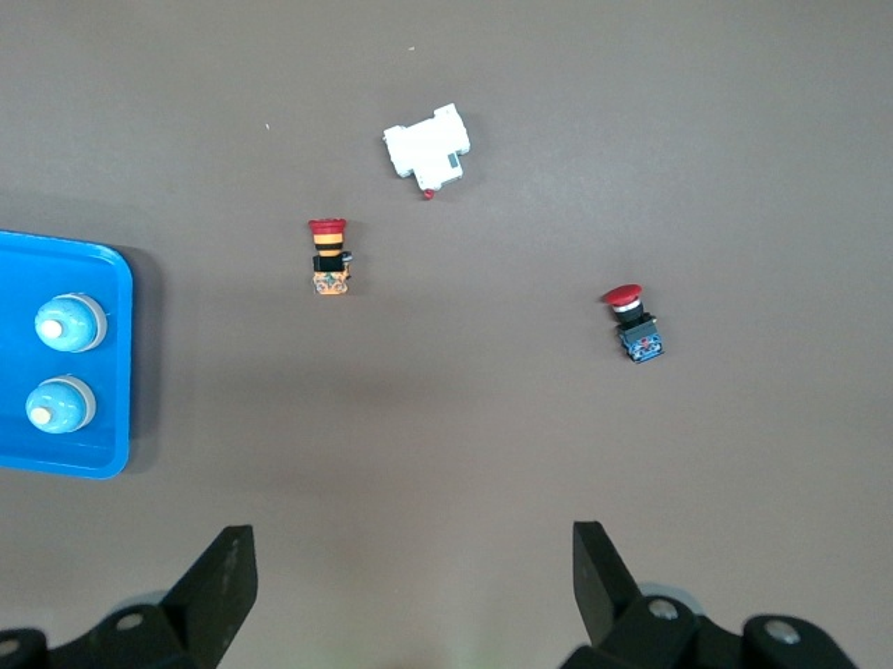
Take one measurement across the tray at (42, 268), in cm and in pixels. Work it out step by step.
Actual size ≈ 26.1 cm
Edges: (66, 240), (66, 474)
Size in the image = 474 − 240 = 234 px
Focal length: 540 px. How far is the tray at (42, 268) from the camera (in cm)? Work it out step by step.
Distance = focal length × actual size / size in the image = 540 × 26.1 / 234 = 60.2 cm
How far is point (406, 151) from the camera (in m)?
0.53
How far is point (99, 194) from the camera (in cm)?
57.1
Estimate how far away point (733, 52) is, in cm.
53.1
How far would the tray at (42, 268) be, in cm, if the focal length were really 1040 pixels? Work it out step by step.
Distance = focal length × actual size / size in the image = 1040 × 26.1 / 234 = 116.0 cm
